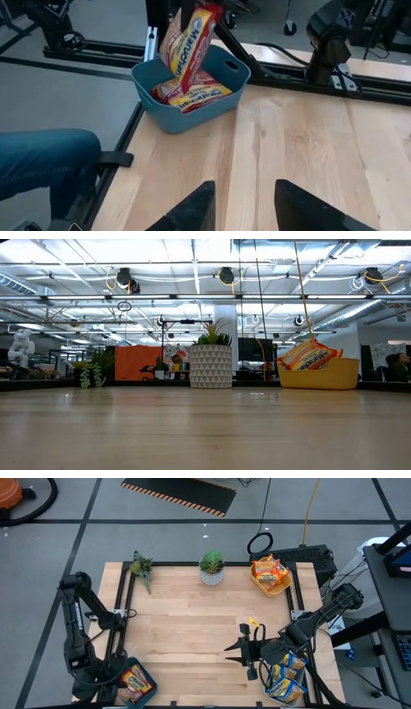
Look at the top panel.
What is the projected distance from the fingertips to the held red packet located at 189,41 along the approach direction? 15.1 inches.
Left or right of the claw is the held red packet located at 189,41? Left.
